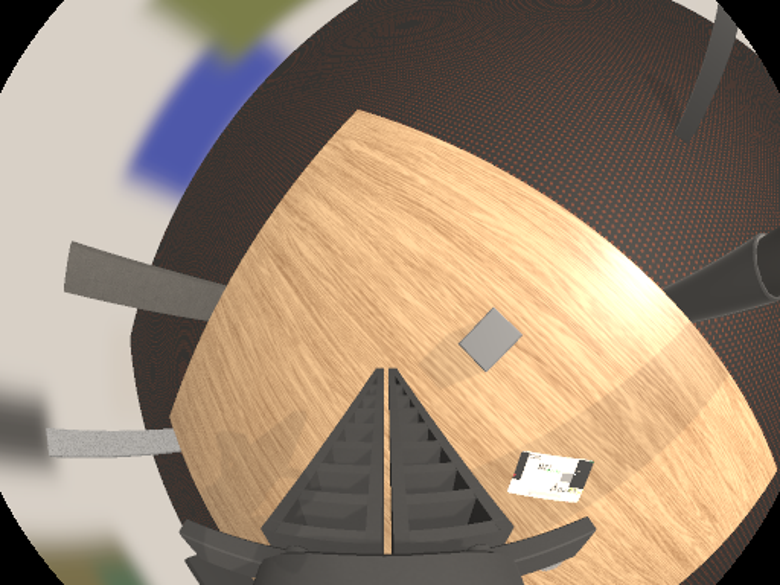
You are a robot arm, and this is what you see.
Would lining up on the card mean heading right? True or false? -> True
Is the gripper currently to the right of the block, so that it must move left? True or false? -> False
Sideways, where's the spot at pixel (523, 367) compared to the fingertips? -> Right by 0.140 meters
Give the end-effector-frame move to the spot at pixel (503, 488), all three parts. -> Right by 0.127 meters; down by 0.175 meters; forward by 0.047 meters
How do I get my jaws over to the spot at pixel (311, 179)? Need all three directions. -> Left by 0.135 meters; up by 0.204 meters; forward by 0.339 meters
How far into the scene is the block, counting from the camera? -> 0.228 meters
